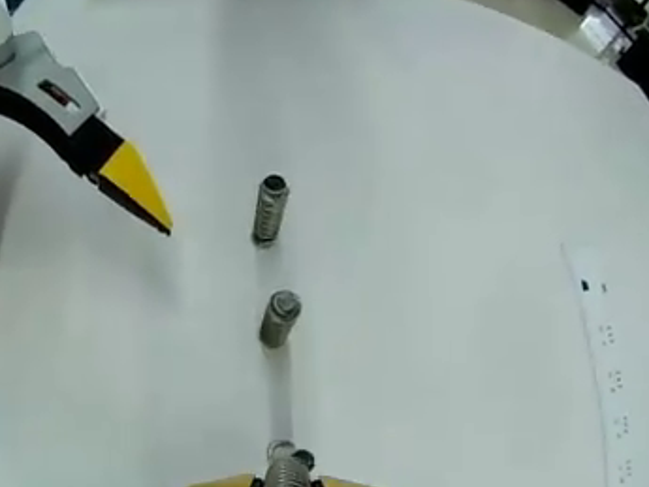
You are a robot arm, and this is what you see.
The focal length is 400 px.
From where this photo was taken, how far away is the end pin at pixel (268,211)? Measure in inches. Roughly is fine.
roughly 8 inches
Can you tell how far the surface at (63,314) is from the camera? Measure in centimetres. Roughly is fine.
roughly 20 centimetres
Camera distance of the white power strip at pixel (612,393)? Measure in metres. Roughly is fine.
roughly 0.27 metres
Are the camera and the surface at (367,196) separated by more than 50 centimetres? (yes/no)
no
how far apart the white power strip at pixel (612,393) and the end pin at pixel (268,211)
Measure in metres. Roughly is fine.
roughly 0.33 metres
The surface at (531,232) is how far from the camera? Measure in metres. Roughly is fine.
roughly 0.32 metres
